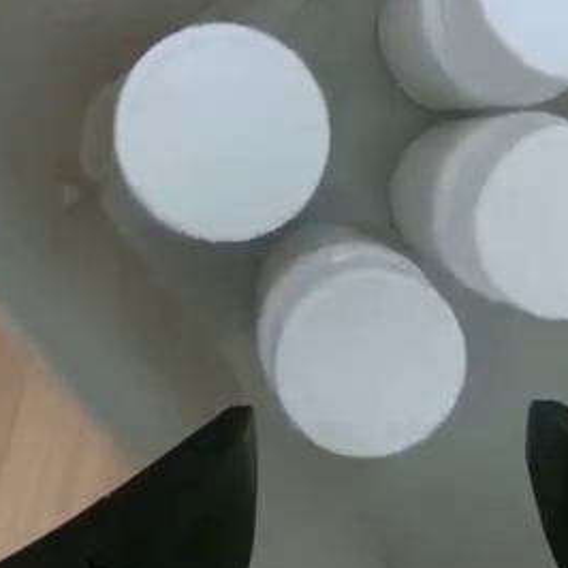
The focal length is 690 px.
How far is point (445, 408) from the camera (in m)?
0.138
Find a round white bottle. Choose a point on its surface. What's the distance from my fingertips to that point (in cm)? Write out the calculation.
Where the fingertips would meet: pixel (387, 425), depth: about 11.0 cm
Round white bottle: pixel (528, 210), depth: about 13.3 cm
Forward = object depth - fingertip depth = 13.3 - 11.0 = 2.3 cm
Right of the fingertips: about 2.9 cm
Down from the fingertips: about -3.7 cm
Total distance = sqrt(forward^2 + right^2 + down^2) = sqrt(2.3^2 + 2.9^2 + (-3.7)^2) = 5.2 cm
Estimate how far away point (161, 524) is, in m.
0.068
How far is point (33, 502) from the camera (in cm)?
21.2
